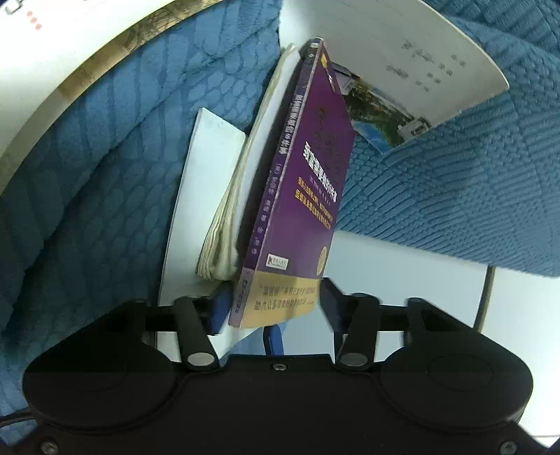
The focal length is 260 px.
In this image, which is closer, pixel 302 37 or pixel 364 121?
pixel 302 37

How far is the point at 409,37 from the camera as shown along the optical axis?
0.167m

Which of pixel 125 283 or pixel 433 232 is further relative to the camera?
pixel 433 232

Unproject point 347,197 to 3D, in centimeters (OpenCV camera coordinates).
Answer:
(11.9, -4.6, 43.2)

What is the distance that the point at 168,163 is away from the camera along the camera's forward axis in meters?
0.125

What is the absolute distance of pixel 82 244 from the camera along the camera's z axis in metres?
0.092

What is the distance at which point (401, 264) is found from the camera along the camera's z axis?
46.2 cm

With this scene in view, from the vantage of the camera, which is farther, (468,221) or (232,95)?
(468,221)

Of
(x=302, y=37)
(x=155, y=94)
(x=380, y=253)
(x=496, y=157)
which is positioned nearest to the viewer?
(x=155, y=94)

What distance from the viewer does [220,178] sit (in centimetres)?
16.1

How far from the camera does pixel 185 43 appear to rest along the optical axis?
100 millimetres

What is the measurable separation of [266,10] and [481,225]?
418 millimetres

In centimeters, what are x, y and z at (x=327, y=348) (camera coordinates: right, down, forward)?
(9.4, 23.2, 44.1)

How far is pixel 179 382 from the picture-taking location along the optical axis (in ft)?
0.164

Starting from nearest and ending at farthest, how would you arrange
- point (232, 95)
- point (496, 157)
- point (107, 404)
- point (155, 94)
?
1. point (107, 404)
2. point (155, 94)
3. point (232, 95)
4. point (496, 157)

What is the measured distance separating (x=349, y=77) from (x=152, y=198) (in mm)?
236

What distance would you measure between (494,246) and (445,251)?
10.3 cm

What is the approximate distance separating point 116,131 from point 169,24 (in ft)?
0.183

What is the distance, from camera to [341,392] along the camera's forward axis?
0.157ft

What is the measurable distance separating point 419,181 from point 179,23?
34.8cm

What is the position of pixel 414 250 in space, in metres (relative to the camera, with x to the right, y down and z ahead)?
(0.270, 0.052, 0.462)

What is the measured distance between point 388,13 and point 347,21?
38 millimetres

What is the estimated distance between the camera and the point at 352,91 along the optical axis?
0.860ft
